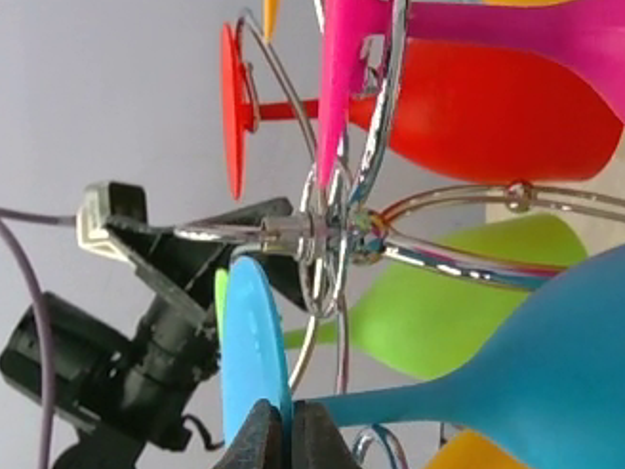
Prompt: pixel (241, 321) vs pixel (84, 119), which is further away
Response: The farther one is pixel (84, 119).

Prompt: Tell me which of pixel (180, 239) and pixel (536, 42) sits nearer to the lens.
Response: Pixel (536, 42) is nearer.

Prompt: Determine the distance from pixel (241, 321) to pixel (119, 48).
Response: My estimate is 625mm.

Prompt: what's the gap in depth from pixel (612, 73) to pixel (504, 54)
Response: It's 169mm farther away.

